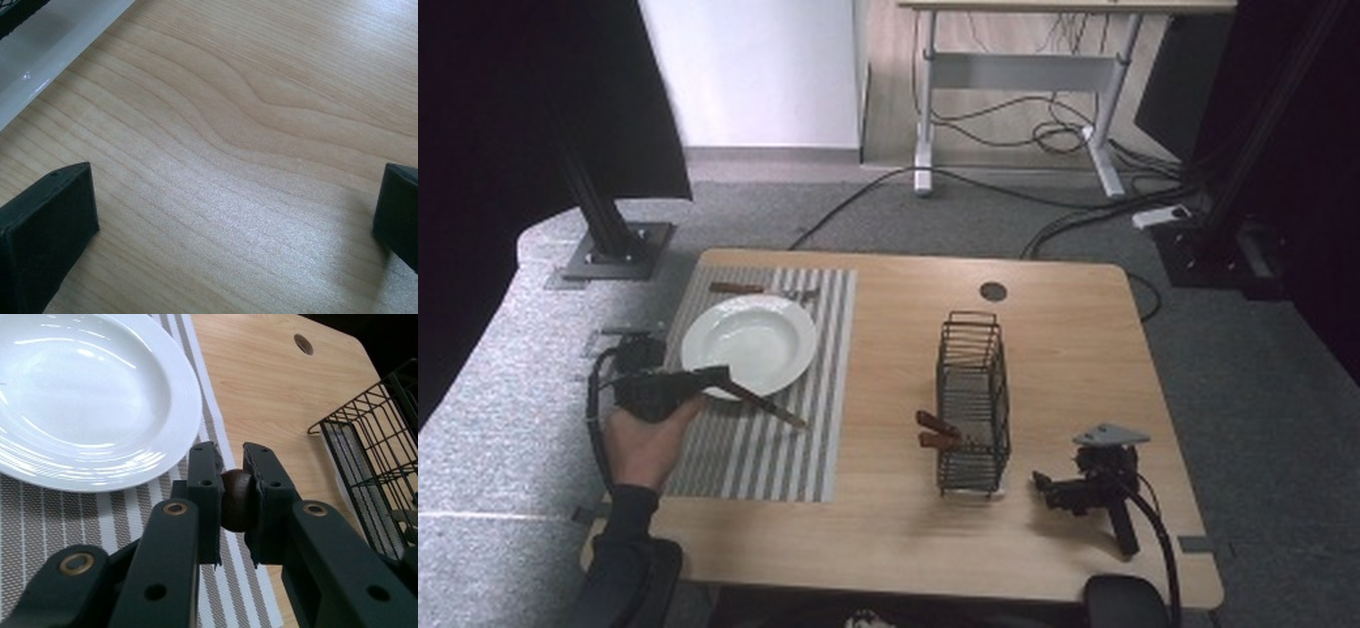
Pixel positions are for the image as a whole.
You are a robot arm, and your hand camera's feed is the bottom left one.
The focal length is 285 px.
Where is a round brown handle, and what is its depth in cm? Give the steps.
Position in the image: (234, 501)
Endpoints: (238, 468), (238, 531)
Apparent size = 531 - 468 = 63 px
Real size: about 2.2 cm
Distance from the camera = focal length * real size / apparent size = 285 * 2.2 / 63 = 10.0 cm
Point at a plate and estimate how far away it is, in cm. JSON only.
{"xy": [63, 393], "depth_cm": 24.3}
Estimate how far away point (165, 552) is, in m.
0.061
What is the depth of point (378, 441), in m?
0.500
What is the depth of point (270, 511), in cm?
8.4
